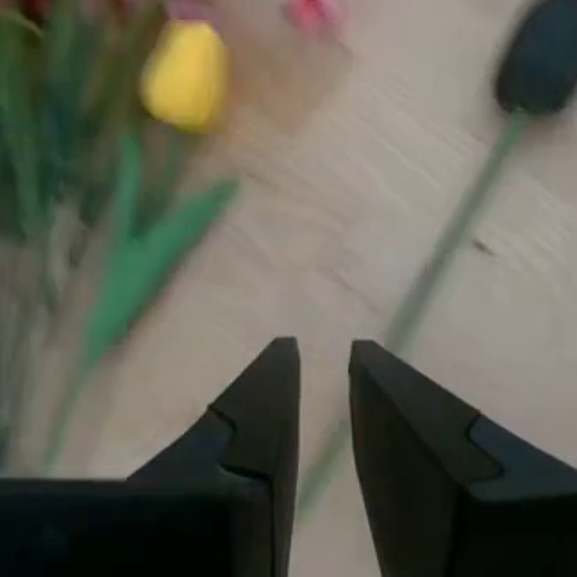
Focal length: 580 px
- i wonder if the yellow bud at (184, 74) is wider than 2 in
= No.
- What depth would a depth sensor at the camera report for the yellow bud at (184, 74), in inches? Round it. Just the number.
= 10
